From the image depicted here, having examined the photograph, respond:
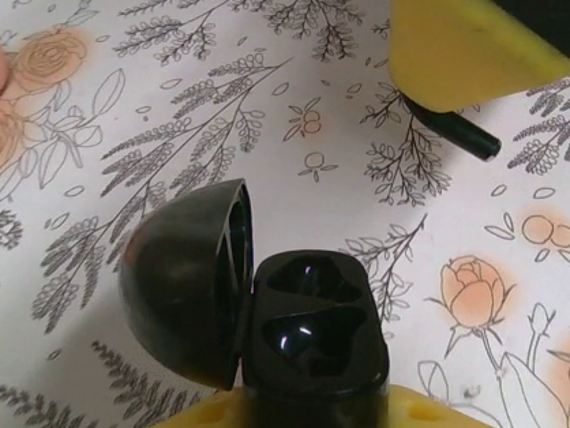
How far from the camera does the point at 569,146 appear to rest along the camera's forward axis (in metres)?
0.150

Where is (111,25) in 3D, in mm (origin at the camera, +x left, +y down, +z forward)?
(63, -69, 196)

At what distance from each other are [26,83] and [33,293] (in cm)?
8.1

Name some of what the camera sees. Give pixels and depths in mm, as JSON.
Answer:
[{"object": "black charging case", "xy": [314, 361], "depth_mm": 77}]

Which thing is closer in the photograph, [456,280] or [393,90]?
[456,280]

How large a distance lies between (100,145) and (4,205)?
32 mm

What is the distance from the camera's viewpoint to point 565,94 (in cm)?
16.0

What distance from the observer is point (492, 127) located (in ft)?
0.513

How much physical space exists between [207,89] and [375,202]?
0.069 meters

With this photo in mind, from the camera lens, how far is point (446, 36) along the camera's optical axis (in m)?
0.090

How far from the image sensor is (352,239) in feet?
0.465

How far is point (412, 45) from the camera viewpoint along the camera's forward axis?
0.099 metres

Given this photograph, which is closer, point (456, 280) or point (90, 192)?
point (456, 280)

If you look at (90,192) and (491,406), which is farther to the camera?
(90,192)

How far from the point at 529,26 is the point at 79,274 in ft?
0.398

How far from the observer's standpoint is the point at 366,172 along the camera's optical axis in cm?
15.2

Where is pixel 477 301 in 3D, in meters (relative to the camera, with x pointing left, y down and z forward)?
(-0.048, 0.022, 0.129)

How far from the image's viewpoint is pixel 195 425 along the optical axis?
76mm
